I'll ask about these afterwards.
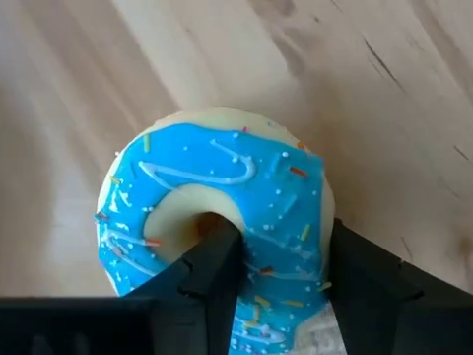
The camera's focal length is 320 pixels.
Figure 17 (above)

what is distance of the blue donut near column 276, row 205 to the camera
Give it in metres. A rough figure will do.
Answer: 0.08 meters
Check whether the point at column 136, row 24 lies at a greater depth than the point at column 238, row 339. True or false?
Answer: true
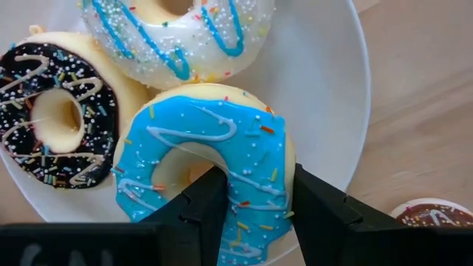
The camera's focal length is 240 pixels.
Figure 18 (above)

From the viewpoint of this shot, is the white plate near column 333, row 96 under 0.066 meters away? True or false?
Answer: false
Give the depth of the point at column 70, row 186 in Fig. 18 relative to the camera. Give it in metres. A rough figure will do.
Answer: 0.12 meters
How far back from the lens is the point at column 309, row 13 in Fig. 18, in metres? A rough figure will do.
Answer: 0.12 meters
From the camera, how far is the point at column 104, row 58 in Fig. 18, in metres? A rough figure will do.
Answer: 0.11 meters
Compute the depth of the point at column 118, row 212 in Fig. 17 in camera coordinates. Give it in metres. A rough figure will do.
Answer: 0.10 meters
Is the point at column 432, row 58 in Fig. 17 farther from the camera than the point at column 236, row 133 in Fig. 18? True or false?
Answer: true
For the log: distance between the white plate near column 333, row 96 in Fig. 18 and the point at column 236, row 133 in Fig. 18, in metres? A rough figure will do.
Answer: 0.06 meters
